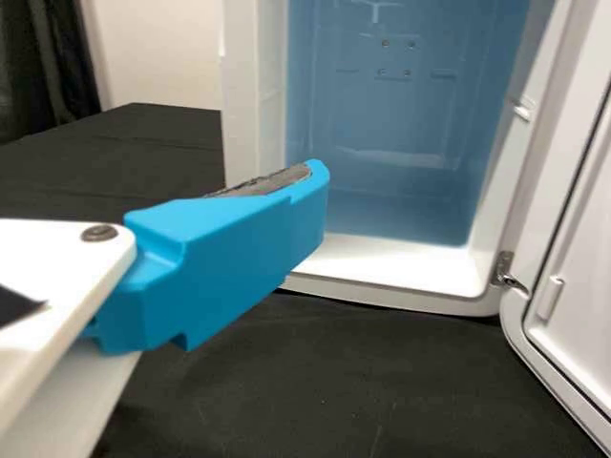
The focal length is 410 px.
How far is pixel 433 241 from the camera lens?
448 mm

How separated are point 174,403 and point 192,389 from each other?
16mm

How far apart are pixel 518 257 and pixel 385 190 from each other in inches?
9.44

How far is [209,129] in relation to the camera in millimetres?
909

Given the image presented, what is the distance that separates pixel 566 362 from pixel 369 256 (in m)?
0.186

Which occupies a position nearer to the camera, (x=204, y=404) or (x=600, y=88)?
(x=600, y=88)

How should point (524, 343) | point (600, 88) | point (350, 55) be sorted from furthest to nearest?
point (350, 55)
point (524, 343)
point (600, 88)

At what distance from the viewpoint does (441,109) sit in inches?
19.49

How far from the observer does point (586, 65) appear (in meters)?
0.267

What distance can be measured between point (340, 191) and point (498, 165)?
22.6 cm

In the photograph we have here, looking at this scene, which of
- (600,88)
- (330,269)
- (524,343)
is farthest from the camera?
(330,269)

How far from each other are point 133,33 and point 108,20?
7.1 cm

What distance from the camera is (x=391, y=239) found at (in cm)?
45.4

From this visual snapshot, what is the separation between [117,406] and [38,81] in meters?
1.065

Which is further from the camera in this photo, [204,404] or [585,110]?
[204,404]

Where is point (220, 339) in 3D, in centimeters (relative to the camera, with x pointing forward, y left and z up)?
(36.0, 7.0, -9.5)

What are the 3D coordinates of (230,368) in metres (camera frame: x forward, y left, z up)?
(0.332, 0.056, -0.111)

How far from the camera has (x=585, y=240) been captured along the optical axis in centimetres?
27.7

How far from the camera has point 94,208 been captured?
1.890 ft

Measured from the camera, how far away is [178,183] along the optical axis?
0.654 metres

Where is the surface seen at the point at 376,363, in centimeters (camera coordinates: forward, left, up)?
(33.9, -6.1, -10.8)

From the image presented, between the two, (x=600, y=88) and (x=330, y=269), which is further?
(x=330, y=269)

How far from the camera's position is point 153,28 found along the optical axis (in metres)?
1.045
